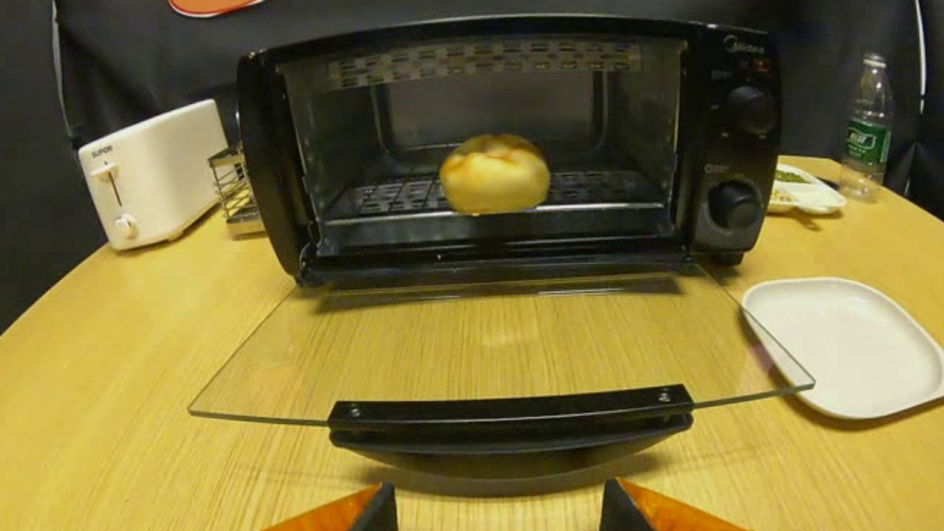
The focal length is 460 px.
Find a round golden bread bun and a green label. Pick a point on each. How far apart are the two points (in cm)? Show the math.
Round golden bread bun: pixel (494, 173), depth ≈ 25.2 cm
Green label: pixel (865, 146), depth ≈ 37.8 cm
Difference in the image plane ≈ 42.8 cm
Depth difference = 37.8 - 25.2 = 12.6 cm
Total distance = √(difference in the image plane² + depth difference²) = √(42.8² + 12.6²) = 44.6 cm
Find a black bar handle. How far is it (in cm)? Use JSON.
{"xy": [511, 413], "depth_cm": 15.5}
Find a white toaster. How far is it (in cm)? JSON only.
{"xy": [153, 172], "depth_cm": 35.1}
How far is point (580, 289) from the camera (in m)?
0.298
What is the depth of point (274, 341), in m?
0.266
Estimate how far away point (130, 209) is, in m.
0.355
